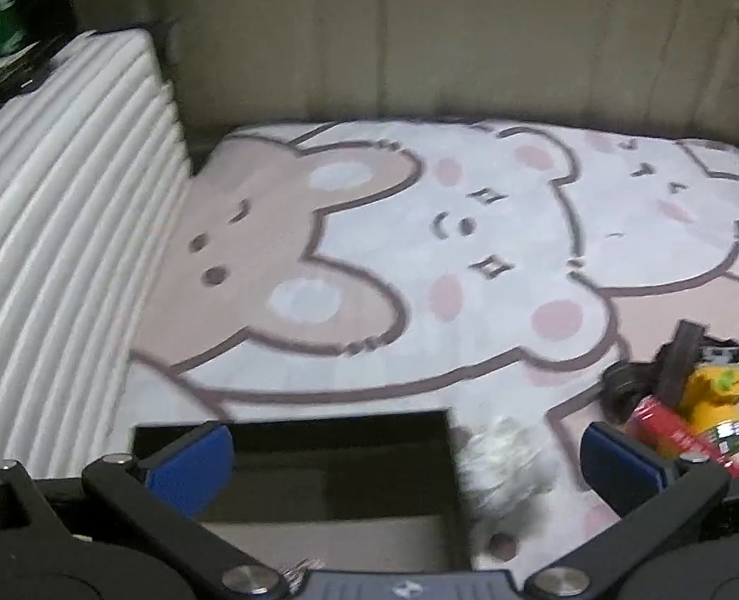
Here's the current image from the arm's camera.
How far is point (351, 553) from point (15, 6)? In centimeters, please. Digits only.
68.9
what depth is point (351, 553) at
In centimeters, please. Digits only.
31.2
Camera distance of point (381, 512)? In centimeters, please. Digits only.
32.8
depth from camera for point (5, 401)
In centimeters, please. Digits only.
26.4
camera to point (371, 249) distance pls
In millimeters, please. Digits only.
483
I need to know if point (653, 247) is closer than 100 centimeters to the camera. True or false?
true
